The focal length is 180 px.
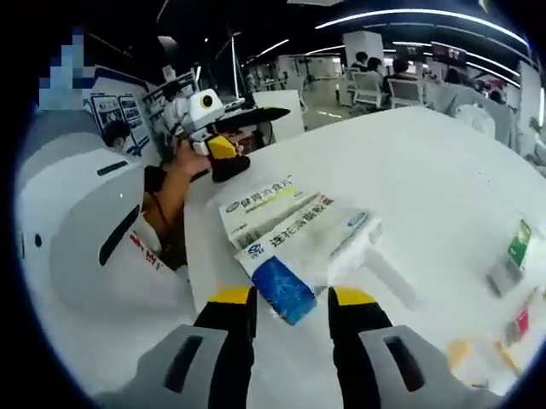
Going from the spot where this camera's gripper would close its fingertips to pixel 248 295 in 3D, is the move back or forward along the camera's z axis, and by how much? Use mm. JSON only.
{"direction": "back", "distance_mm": 36}

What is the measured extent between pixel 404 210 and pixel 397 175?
10.1 centimetres

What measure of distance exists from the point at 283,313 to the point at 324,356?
0.089 m

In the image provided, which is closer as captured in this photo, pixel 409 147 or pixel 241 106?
pixel 409 147

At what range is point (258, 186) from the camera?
1.183 feet

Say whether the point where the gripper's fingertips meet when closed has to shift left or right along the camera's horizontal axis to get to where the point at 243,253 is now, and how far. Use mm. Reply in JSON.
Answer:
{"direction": "left", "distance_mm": 55}

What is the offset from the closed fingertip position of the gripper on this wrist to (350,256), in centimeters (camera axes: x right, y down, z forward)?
(4.0, -1.3, 2.1)

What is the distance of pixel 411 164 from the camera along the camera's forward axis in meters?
0.323

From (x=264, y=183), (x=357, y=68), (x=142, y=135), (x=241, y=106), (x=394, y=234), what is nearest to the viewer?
(x=394, y=234)

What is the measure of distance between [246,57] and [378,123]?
4.872 metres

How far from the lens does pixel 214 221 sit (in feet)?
1.003

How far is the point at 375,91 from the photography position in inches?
78.92

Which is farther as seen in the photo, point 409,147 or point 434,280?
point 409,147

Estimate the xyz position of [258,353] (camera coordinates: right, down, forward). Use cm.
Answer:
(-3.4, 15.0, 14.0)

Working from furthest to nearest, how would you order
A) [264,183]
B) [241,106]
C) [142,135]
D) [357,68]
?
[142,135], [357,68], [241,106], [264,183]

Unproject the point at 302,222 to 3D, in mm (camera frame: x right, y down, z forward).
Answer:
(11, 14, 176)

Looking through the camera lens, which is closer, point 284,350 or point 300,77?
point 284,350

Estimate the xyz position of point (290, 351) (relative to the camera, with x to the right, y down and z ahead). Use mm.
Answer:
(-1, 143, 139)

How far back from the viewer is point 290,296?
109 millimetres

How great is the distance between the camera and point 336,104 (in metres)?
3.690

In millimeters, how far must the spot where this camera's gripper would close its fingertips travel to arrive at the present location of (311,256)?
24

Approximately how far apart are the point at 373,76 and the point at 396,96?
18.36 inches

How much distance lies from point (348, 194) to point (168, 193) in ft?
1.180

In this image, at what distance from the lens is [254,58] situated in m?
3.478

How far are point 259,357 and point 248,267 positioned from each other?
104 millimetres

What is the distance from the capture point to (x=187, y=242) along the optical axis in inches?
11.01

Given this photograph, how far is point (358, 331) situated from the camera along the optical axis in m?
0.060
